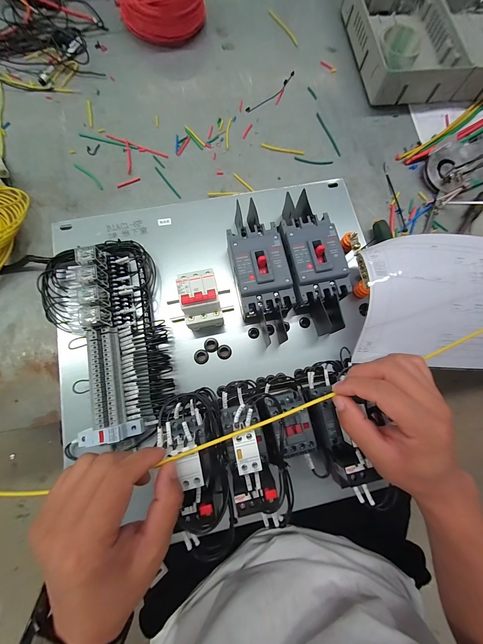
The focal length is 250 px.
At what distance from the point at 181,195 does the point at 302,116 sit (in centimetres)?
31.0

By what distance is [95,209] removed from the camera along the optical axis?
45.2 cm

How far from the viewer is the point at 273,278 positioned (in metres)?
0.348

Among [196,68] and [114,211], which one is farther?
[196,68]

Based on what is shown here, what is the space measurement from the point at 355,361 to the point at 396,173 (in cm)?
39.7

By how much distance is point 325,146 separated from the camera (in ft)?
1.643

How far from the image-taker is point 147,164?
0.485m

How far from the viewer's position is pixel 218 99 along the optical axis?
1.741 feet

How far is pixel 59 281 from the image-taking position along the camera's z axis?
1.288 ft

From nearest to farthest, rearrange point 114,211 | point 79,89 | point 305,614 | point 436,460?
1. point 436,460
2. point 305,614
3. point 114,211
4. point 79,89

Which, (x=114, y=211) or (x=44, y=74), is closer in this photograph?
(x=114, y=211)

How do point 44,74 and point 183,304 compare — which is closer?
point 183,304

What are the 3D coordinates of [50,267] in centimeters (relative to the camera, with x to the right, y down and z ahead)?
(-29.6, -8.4, 38.7)

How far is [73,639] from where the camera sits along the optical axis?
176 millimetres

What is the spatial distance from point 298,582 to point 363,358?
296 mm

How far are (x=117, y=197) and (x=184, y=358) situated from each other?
1.072 feet

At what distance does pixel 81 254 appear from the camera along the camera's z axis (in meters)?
0.349

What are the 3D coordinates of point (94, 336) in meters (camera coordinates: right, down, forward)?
(-0.202, 0.020, 0.343)

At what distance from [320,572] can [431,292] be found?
40.5 centimetres

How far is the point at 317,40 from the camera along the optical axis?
57.9 cm

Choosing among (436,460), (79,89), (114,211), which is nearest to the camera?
(436,460)

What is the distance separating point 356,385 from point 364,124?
1.876ft

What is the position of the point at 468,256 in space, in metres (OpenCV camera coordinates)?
(0.334, -0.096, 0.367)
